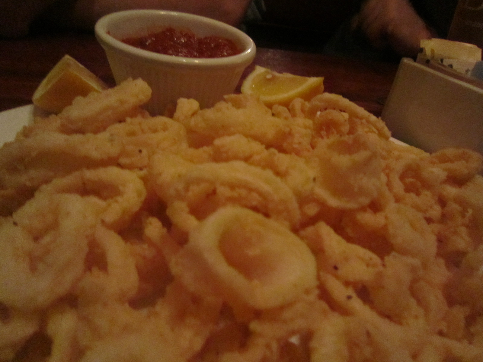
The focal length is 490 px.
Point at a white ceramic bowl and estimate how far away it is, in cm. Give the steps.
Position in the image: (167, 66)
Opposite edges: (96, 37), (241, 73)
Apparent size = sqrt((241 - 96)^2 + (73 - 37)^2) = 149 px
Actual size ≈ 7.9 cm
Depth = focal length * actual size / apparent size = 490 * 7.9 / 149 = 26.0 cm
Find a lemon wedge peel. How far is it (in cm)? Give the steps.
Position in the image: (280, 87)
Opposite edges: (241, 85), (322, 89)
Apparent size = sqrt((322 - 241)^2 + (89 - 85)^2) = 81 px
Actual size ≈ 4.6 cm
Depth = focal length * actual size / apparent size = 490 * 4.6 / 81 = 27.8 cm
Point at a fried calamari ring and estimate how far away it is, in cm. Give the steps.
Position in the image: (223, 187)
Opposite edges: (151, 171), (296, 201)
Apparent size = sqrt((296 - 151)^2 + (201 - 171)^2) = 148 px
Actual size ≈ 5.0 cm
Depth = focal length * actual size / apparent size = 490 * 5.0 / 148 = 16.6 cm
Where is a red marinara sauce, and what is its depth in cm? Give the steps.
Position in the image: (185, 44)
Opposite edges: (123, 39), (241, 52)
Apparent size = sqrt((241 - 123)^2 + (52 - 39)^2) = 119 px
Actual size ≈ 6.5 cm
Depth = focal length * actual size / apparent size = 490 * 6.5 / 119 = 26.8 cm
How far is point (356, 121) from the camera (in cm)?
21.5
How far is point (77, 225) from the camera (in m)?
0.163
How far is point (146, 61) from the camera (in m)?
0.241
